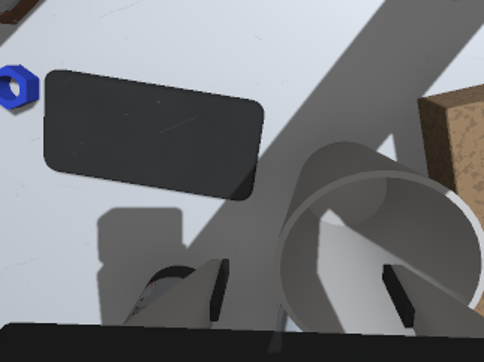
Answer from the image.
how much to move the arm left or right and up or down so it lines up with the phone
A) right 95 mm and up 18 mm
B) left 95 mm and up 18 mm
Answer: B) left 95 mm and up 18 mm
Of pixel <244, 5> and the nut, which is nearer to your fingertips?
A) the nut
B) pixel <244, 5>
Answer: B) pixel <244, 5>
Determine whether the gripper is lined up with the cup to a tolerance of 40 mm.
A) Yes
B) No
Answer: B) No
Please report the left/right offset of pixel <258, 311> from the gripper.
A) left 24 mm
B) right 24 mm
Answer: A) left 24 mm
